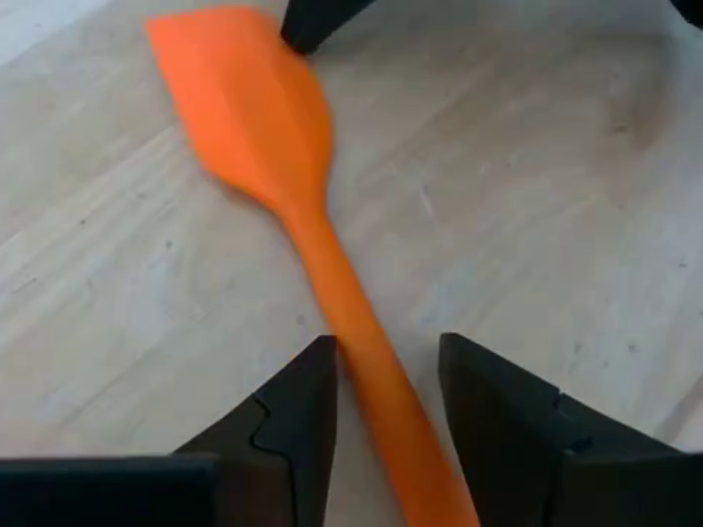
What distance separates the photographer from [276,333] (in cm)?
11.1

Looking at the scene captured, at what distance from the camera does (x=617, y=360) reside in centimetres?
11.3

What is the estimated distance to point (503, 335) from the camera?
11.4 cm

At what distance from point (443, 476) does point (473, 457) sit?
18mm

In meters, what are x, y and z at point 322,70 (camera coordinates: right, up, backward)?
(-0.008, 0.054, -0.134)

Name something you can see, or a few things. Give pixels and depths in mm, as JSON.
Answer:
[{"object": "orange spatula", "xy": [271, 163], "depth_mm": 120}]

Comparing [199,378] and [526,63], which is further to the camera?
[526,63]

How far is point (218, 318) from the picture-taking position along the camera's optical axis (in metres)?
0.111

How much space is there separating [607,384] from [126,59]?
151 mm

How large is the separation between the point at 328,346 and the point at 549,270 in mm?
60

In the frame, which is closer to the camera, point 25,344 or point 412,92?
point 25,344

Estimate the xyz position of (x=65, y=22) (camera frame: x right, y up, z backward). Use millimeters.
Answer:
(-83, 70, -135)

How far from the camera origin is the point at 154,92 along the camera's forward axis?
0.129 m

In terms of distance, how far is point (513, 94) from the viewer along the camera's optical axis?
0.441ft

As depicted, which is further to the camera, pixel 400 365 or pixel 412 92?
pixel 412 92

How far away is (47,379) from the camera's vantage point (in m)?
0.105

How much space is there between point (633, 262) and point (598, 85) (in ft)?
0.175

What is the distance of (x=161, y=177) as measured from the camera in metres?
0.121
